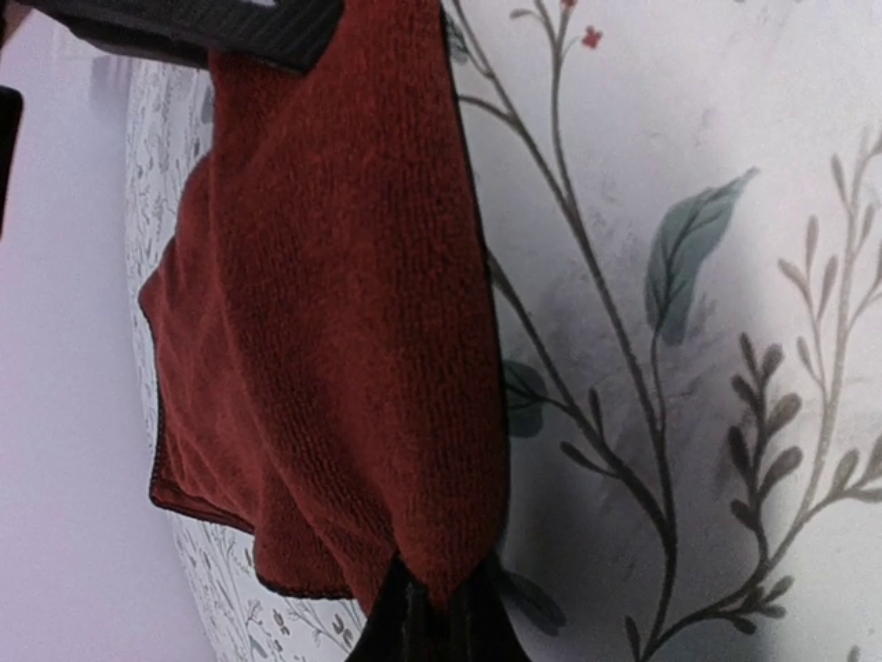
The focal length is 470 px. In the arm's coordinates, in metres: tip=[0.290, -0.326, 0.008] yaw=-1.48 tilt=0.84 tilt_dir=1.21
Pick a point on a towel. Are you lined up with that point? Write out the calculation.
Towel: pixel (317, 302)
Going straight down, the gripper lands at: (456, 551)
Offset right in the image ≈ -0.017 m
Offset up in the image ≈ 0.057 m
Image right, in the arm's axes = (cos(yaw), sin(yaw)) = (cos(-1.48), sin(-1.48)) = (0.091, -0.996)
Image up, in the arm's axes = (-sin(yaw), cos(yaw)) = (0.996, 0.091)
Move = offset right × image right + offset up × image up = -0.017 × (0.091, -0.996) + 0.057 × (0.996, 0.091) = (0.055, 0.022) m
Target = tip + move = (0.290, -0.326) + (0.055, 0.022) = (0.345, -0.304) m
Length of the move = √(0.055² + 0.022²) = 0.059 m
Lined up (within 0.02 m)? 0.059 ≥ 0.02, so no
